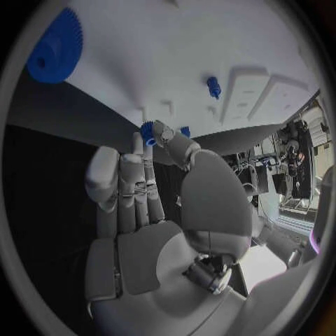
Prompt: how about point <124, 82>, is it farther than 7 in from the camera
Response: No

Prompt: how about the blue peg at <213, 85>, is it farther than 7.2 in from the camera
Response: No

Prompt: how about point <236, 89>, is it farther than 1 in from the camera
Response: Yes

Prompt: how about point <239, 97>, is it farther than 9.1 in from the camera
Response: No

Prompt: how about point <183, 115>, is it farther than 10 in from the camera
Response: No

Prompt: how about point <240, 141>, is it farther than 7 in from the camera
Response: Yes

